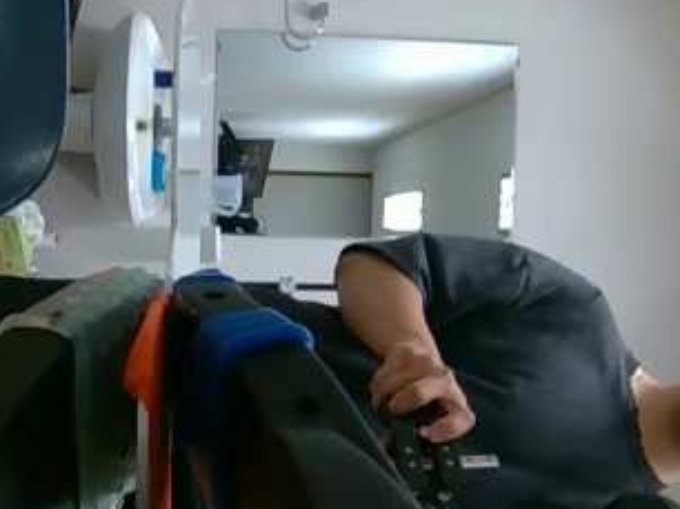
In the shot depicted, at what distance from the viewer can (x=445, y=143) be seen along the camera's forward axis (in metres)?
3.051

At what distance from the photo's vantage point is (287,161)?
3107 mm

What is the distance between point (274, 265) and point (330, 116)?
2.120 ft

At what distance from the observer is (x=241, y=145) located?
2.979 m

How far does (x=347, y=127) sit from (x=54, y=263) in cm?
117.0

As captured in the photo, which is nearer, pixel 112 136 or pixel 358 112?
pixel 112 136

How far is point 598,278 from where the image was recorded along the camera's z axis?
2.686 metres

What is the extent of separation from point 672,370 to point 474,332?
5.968 ft

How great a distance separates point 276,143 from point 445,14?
79.9cm

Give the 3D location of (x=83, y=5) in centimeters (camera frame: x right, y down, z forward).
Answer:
(-76.2, -74.0, 253.6)

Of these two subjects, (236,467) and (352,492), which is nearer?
(352,492)

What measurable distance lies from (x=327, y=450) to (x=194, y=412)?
0.029 m

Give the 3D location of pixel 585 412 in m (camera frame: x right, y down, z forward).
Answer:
(0.301, 0.196, 1.103)

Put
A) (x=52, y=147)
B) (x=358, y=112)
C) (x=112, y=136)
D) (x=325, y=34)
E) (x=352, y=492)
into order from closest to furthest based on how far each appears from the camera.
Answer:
(x=352, y=492) < (x=52, y=147) < (x=112, y=136) < (x=325, y=34) < (x=358, y=112)

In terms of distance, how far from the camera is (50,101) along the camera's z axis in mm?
576

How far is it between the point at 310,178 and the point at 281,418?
3.038m

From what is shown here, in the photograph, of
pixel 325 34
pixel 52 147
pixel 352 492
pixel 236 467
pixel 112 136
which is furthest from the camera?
pixel 325 34

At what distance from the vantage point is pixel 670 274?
2700mm

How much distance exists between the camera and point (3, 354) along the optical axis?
93mm

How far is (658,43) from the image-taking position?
8.791ft

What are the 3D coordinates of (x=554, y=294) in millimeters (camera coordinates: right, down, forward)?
(269, 51, 1134)

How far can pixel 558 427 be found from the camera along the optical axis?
1.088 meters

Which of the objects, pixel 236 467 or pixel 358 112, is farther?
pixel 358 112
